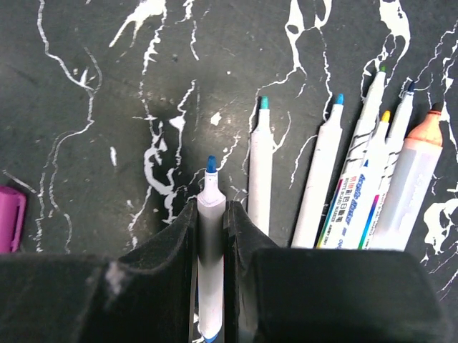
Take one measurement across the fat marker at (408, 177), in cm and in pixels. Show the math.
True size ≈ 2.3 cm
Opposite edges: (393, 172), (428, 185)
Size in the image = √((428 - 393)² + (185 - 172)²) = 37 px
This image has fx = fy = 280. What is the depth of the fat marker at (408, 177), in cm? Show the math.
Depth = focal length · true size / size in the image = 280 · 2.3 / 37 = 17.4 cm
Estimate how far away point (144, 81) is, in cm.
14.7
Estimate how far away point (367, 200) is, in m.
0.173
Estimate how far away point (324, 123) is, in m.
0.169
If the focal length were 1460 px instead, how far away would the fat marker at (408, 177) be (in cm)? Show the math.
Depth = focal length · true size / size in the image = 1460 · 2.3 / 37 = 90.8 cm
